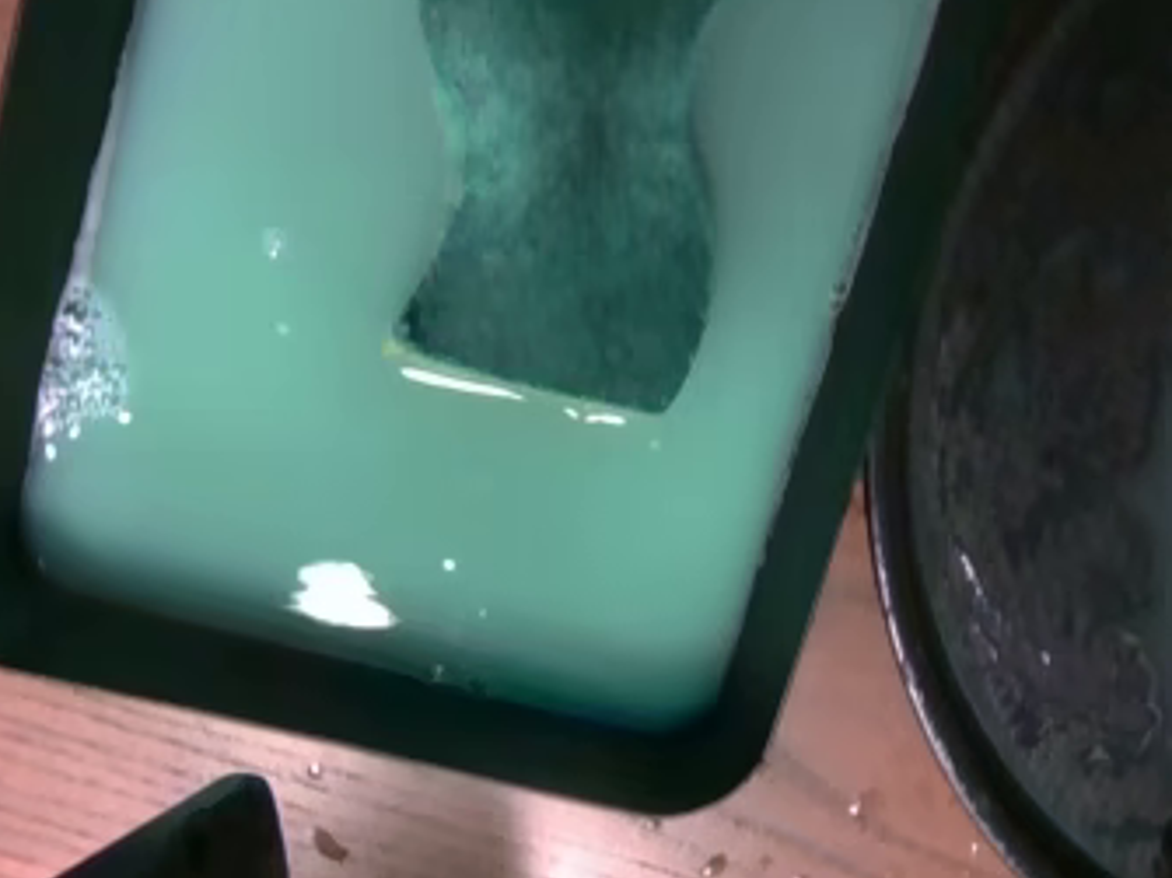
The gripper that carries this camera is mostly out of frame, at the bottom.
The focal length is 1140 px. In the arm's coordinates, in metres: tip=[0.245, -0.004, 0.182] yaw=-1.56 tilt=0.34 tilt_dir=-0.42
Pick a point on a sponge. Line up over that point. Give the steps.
Sponge: at (582, 127)
Going straight down, the gripper lands at: (609, 464)
Error right in the picture: about -0.006 m
Error up in the picture: about 0.077 m
Picture right, in the arm's axes = (cos(yaw), sin(yaw)) = (cos(-1.56), sin(-1.56)) = (0.011, -1.000)
Picture up, in the arm's axes = (-sin(yaw), cos(yaw)) = (1.000, 0.011)
Move = error right * picture right + error up * picture up = -0.006 * (0.011, -1.000) + 0.077 * (1.000, 0.011) = (0.077, 0.007) m
New position = tip + move = (0.245, -0.004) + (0.077, 0.007) = (0.322, 0.003) m
Length of the move = sqrt(0.077^2 + 0.007^2) = 0.077 m
Lined up before the move (within 0.02 m)? 0.077 >= 0.02, so no
